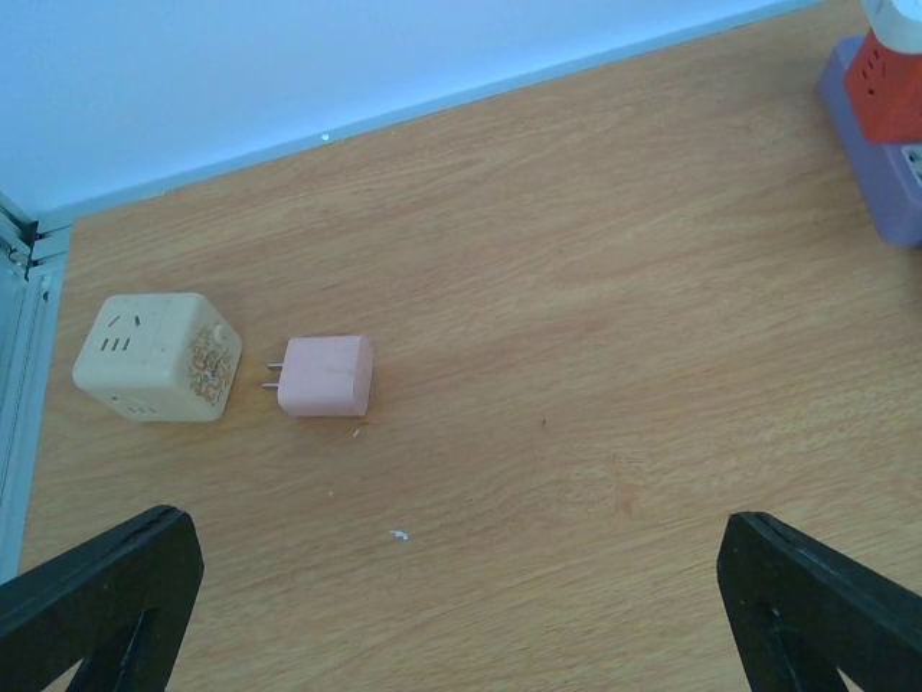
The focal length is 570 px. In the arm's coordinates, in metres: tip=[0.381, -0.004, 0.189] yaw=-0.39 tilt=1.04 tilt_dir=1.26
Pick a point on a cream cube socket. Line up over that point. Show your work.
Cream cube socket: pixel (159, 359)
Spot straight below the gripper: (510, 644)
Error right in the picture ~ -0.168 m
Error up in the picture ~ 0.118 m
Picture right, in the arm's axes = (cos(yaw), sin(yaw)) = (cos(-0.39), sin(-0.39)) = (0.925, -0.380)
Picture up, in the arm's axes = (-sin(yaw), cos(yaw)) = (0.380, 0.925)
Move = error right * picture right + error up * picture up = -0.168 * (0.925, -0.380) + 0.118 * (0.380, 0.925) = (-0.111, 0.173) m
Goal = tip + move = (0.381, -0.004) + (-0.111, 0.173) = (0.270, 0.169) m
Length of the move = sqrt((-0.111)**2 + 0.173**2) = 0.206 m
Lined up already (within 0.02 m)? 0.206 >= 0.02, so no
